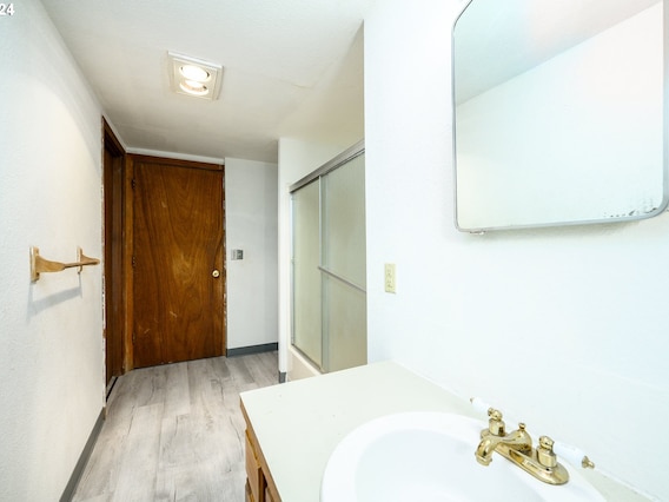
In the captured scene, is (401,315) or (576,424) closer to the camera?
(576,424)

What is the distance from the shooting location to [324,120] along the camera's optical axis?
2.20 m

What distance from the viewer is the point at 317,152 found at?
103 inches

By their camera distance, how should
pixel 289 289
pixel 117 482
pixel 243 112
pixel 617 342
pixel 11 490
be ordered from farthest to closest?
pixel 289 289
pixel 243 112
pixel 117 482
pixel 11 490
pixel 617 342

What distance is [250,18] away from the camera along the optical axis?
1.22 metres

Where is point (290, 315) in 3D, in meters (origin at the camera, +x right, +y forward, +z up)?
(-0.41, 2.63, -0.60)

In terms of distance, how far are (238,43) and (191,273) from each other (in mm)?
2282

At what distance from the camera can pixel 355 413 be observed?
2.33ft

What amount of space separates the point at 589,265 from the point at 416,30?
2.96 feet

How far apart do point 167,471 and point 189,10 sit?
2.22 m

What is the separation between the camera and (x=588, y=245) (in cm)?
53

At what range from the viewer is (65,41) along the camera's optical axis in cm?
135

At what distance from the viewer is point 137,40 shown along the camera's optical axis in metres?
1.34

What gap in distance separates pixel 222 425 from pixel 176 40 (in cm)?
224

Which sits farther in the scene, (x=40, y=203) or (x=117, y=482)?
(x=117, y=482)

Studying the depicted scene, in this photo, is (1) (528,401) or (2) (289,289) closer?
(1) (528,401)

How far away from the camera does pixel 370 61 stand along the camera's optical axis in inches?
47.3

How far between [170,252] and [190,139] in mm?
1135

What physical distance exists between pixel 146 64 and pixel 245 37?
610 millimetres

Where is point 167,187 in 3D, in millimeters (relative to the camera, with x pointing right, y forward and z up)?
(-1690, 2887, 639)

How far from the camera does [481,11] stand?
721 mm

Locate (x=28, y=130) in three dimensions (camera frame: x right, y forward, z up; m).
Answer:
(-1.11, 1.04, 0.44)

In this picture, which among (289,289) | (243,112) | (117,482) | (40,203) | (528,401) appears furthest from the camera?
(289,289)
